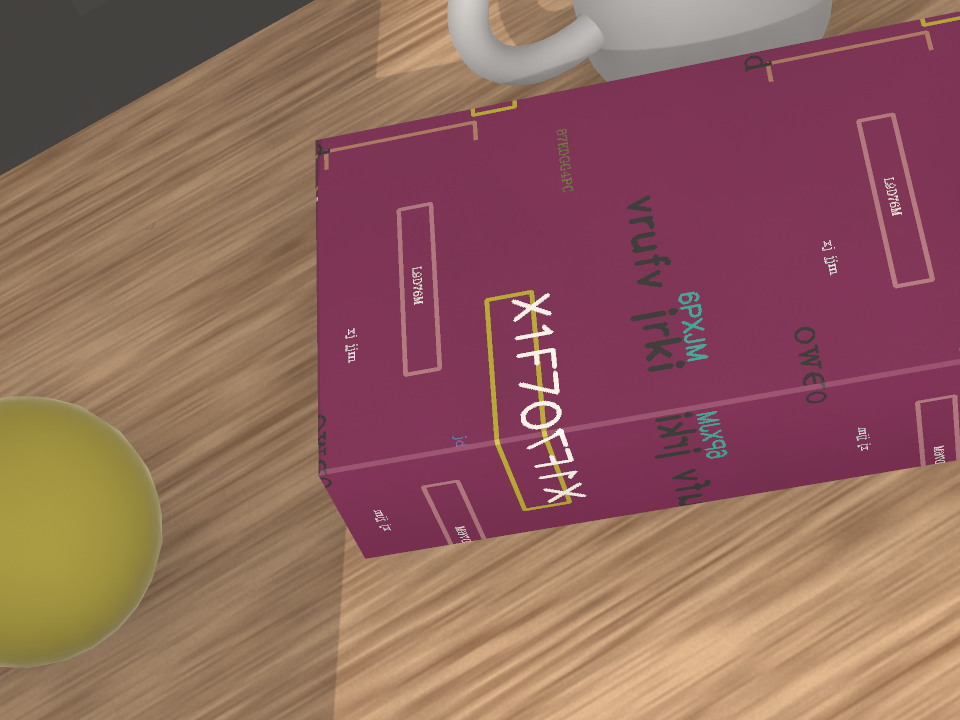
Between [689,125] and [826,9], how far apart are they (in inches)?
3.10

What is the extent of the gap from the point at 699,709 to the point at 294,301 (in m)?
0.156

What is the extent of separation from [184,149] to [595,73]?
11.5cm

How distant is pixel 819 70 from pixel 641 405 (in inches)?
3.84

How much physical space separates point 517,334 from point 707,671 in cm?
8.3

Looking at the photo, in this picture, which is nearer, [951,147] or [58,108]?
[951,147]

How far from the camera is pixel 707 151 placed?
1.489ft

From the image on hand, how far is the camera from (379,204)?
46.7 cm

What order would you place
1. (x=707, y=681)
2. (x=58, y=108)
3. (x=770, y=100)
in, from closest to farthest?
(x=707, y=681), (x=770, y=100), (x=58, y=108)

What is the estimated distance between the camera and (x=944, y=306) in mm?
416

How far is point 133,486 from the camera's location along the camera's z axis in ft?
1.442

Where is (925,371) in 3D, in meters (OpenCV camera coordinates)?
(0.092, 0.002, 0.409)

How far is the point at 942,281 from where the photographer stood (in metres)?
0.419

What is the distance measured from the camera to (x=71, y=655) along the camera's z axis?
44.3 cm

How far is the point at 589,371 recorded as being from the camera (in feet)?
1.400

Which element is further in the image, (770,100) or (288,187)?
(288,187)

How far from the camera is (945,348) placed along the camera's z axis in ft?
1.345

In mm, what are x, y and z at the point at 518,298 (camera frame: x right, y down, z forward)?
(9, -14, 442)

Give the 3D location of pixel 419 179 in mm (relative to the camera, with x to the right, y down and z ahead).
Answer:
(-14, -43, 469)

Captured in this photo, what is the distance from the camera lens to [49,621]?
1.403 feet

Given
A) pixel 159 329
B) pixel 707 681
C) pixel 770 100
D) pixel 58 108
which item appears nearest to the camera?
pixel 707 681

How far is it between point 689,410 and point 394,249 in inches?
3.32

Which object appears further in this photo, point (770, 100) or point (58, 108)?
point (58, 108)
